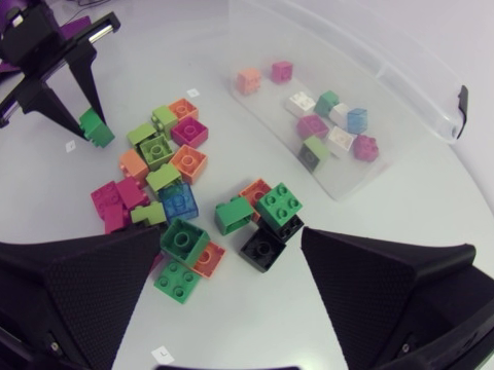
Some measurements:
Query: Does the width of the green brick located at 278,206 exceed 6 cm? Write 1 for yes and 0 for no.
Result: 0
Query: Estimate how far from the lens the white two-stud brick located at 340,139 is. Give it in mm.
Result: 207 mm
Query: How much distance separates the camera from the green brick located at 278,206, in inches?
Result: 8.2 in
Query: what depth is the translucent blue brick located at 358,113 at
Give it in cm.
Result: 17.1 cm
